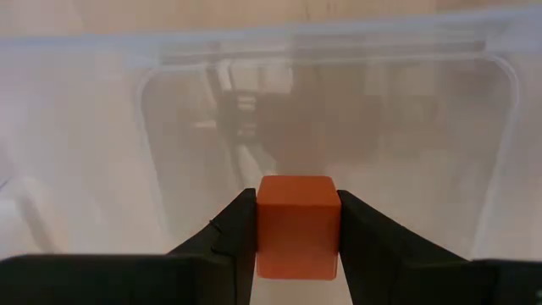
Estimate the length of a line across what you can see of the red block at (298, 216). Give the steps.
Physical size: about 3.7 cm
Edges: (298, 176), (298, 279)
Size in pixels = 279 - 176 = 103 px
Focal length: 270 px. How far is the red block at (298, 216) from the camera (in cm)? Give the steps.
Depth = focal length * physical size / size in pixels = 270 * 3.7 / 103 = 9.7 cm
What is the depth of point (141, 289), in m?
0.036
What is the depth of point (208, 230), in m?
0.070
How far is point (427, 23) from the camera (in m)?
0.112
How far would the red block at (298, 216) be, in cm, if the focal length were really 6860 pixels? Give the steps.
Depth = focal length * physical size / size in pixels = 6860 * 3.7 / 103 = 246.4 cm
